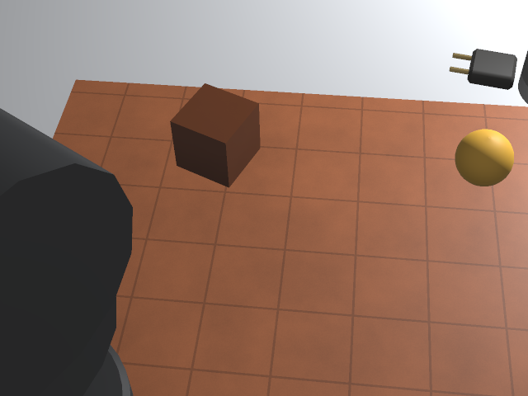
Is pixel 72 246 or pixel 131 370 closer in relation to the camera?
pixel 72 246

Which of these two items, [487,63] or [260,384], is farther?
[487,63]

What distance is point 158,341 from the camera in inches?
20.75

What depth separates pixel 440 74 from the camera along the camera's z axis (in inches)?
27.48

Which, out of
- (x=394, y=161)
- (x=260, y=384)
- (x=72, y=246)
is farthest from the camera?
(x=394, y=161)

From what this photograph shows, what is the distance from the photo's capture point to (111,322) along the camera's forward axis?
396 millimetres

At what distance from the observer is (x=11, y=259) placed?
0.245 m

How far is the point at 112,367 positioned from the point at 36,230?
0.806 feet

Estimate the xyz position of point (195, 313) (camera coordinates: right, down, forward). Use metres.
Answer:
(-0.046, 0.078, 0.541)

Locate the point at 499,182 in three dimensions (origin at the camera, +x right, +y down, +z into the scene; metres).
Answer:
(0.180, -0.012, 0.612)

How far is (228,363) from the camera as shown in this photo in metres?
0.516

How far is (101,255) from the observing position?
0.285 meters

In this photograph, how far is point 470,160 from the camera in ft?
1.917

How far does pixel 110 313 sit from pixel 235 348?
0.488 feet

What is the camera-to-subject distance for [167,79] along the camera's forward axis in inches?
27.58

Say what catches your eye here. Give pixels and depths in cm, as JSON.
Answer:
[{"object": "ball", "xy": [484, 157], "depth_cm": 57.9}]

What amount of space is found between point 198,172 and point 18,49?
0.236 metres
